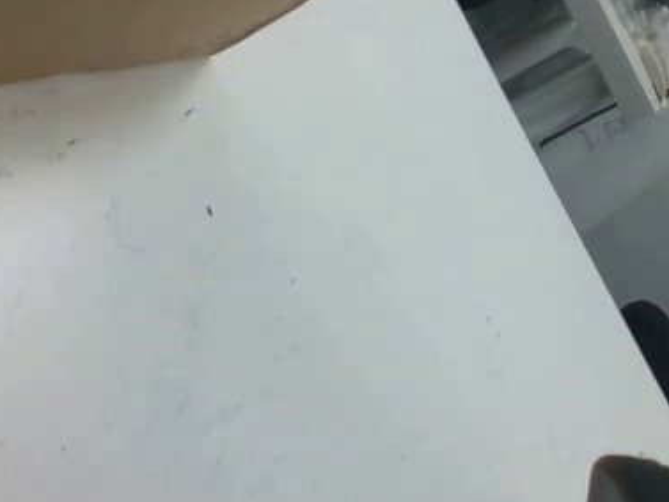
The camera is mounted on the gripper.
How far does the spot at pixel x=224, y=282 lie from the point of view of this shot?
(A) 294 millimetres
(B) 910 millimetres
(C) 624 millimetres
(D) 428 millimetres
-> (D)
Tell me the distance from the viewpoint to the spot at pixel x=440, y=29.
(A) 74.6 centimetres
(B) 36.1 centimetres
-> (A)
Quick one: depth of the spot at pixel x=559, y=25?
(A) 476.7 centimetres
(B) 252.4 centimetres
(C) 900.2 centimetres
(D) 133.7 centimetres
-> (B)
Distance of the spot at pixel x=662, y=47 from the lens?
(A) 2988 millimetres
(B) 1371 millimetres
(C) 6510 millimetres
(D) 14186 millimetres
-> (B)
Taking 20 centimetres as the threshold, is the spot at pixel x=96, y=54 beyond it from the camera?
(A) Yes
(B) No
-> (A)
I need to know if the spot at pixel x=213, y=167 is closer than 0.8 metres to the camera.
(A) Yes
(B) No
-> (A)
